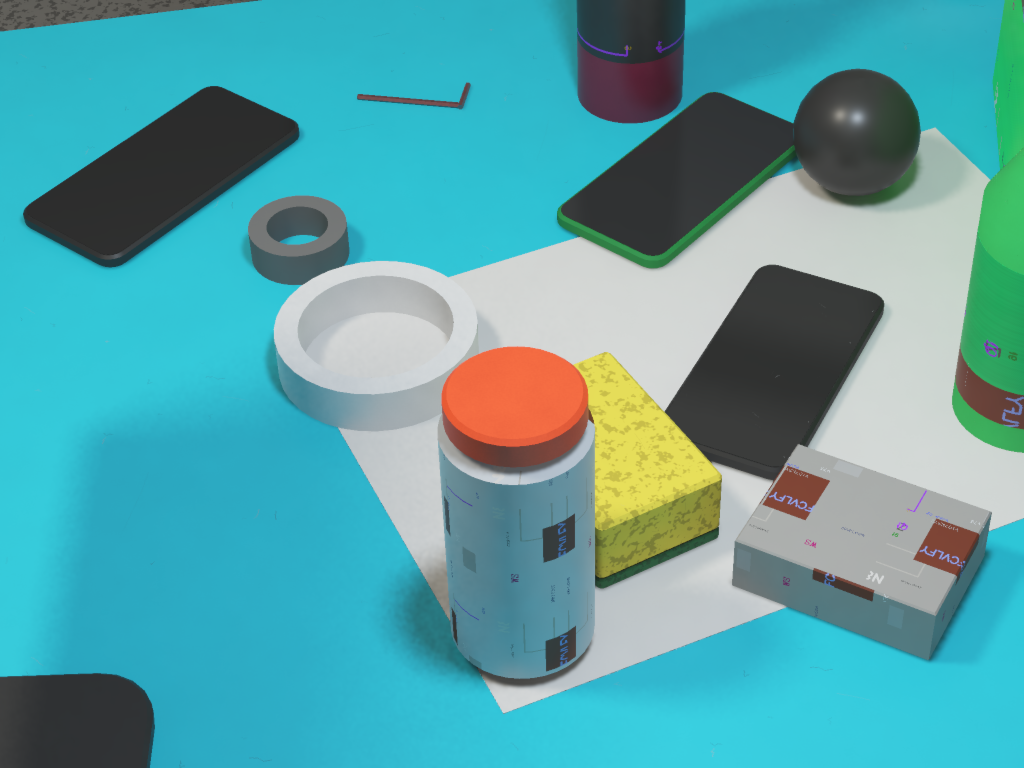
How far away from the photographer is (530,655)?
87.6 centimetres

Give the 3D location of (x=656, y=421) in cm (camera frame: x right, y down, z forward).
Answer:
(6.5, 1.7, 95.0)

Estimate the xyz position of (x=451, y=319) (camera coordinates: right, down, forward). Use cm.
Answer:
(-3.0, -3.2, 104.0)

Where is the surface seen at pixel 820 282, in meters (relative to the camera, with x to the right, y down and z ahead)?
(0.156, -0.051, 1.068)

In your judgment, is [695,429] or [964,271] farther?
[964,271]

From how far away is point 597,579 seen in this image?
927mm

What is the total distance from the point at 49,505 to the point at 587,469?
28.7cm

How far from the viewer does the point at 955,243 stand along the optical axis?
1101 millimetres

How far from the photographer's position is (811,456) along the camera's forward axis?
3.102ft

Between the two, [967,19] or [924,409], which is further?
[967,19]

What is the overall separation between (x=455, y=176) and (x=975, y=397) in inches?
12.78

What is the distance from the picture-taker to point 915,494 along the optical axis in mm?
926

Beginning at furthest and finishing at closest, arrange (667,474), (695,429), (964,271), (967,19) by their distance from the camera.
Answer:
(967,19), (964,271), (695,429), (667,474)

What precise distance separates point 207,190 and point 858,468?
402mm

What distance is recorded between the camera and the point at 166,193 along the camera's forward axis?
113.9 centimetres

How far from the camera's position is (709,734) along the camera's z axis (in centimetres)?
87.0

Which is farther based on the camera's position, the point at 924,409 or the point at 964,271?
the point at 964,271

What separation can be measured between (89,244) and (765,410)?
0.37 metres

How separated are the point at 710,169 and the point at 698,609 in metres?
0.31

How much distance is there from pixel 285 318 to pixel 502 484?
0.849ft

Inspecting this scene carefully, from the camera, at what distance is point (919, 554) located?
900 mm

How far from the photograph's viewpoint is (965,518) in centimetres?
91.5

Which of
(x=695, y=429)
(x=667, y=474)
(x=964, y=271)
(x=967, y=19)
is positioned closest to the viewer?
(x=667, y=474)
